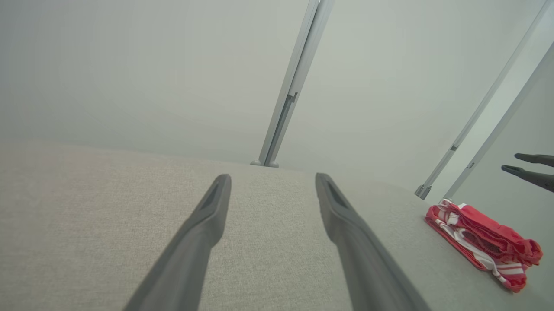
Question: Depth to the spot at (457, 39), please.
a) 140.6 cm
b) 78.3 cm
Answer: b

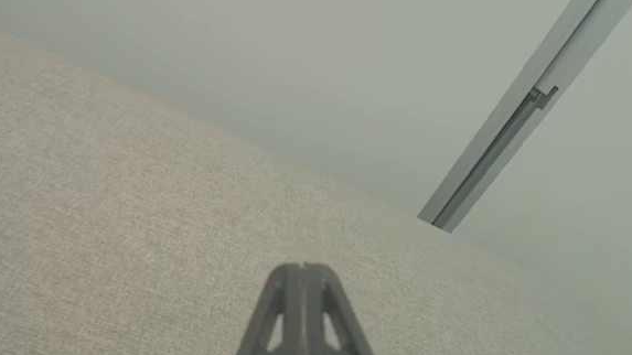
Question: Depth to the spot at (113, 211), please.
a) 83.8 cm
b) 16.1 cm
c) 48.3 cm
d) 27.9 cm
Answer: d

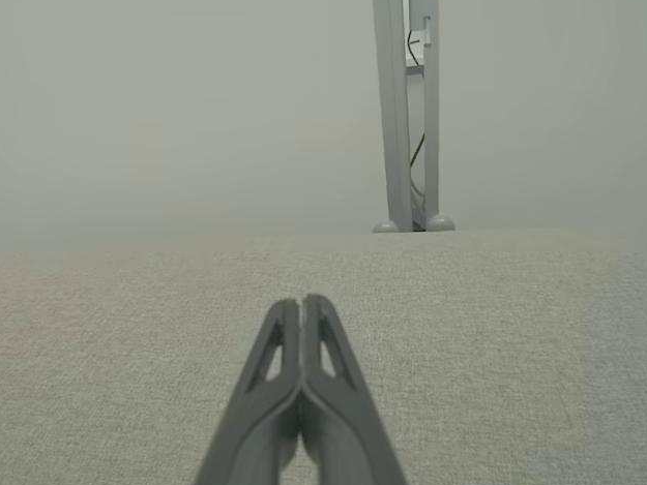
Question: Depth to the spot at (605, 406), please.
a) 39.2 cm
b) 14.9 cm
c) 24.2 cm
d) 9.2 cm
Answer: c

